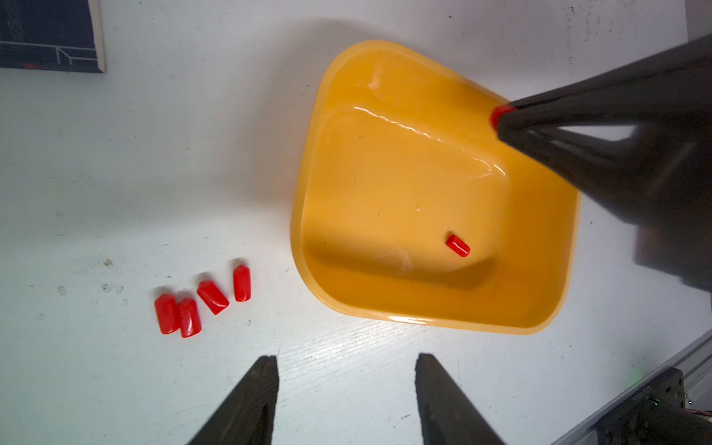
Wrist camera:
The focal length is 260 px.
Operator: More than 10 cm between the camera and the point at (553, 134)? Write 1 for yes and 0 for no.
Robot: 1
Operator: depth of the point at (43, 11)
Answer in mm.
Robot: 144
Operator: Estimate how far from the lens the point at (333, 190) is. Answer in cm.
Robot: 21.9
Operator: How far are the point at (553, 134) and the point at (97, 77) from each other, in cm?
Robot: 27.4
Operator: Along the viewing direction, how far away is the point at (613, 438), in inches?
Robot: 14.2
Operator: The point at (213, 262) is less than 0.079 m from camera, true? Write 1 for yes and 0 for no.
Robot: 0
